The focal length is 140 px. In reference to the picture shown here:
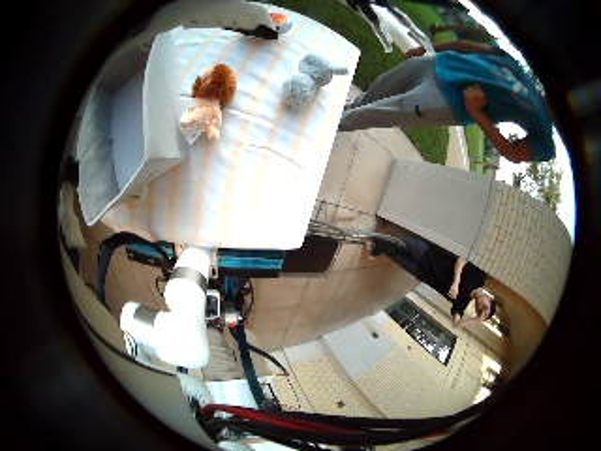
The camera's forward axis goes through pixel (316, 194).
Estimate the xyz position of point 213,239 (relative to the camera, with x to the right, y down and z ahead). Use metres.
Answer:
(-0.254, 0.080, 0.304)

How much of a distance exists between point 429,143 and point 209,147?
2.61 m

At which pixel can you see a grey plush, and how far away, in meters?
(308, 81), 0.227 meters

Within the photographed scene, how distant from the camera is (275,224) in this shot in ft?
1.22

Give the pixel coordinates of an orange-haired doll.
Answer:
(207,100)

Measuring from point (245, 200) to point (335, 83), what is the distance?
0.40m

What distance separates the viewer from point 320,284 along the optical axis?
1801mm

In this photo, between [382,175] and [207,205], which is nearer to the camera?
[207,205]

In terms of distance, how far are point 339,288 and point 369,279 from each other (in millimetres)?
738

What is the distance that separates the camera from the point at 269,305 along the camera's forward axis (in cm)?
153.4

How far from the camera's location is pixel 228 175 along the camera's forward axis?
0.921 feet

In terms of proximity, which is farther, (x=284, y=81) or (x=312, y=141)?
(x=312, y=141)

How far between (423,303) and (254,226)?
21.076ft

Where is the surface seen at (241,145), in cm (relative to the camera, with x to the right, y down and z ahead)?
(-16.0, -13.7, 27.4)

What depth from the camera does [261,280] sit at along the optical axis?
1354 millimetres

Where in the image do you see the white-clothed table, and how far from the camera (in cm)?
(245,179), 30.1 cm

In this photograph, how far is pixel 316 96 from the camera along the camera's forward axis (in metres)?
0.31

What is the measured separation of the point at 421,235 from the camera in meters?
1.23

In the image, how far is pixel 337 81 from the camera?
31.5cm

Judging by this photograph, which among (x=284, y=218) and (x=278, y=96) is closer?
(x=278, y=96)
